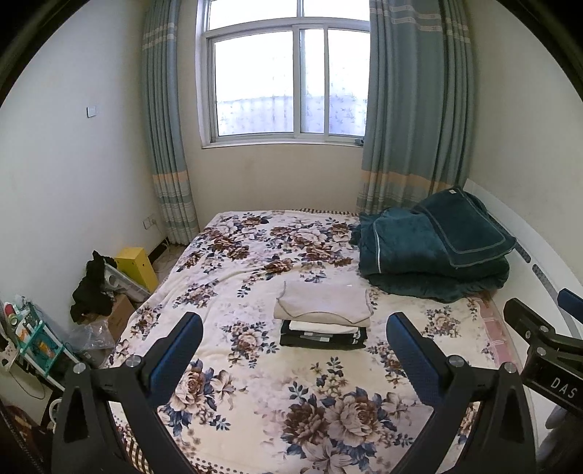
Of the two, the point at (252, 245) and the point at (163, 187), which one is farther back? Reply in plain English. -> Of the point at (252, 245) and the point at (163, 187), the more remote from the camera is the point at (163, 187).
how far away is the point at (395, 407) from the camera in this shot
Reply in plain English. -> The scene depth at the point at (395, 407) is 1.6 ft.
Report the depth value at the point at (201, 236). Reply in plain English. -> From the lens, the point at (201, 236) is about 4.0 ft away.
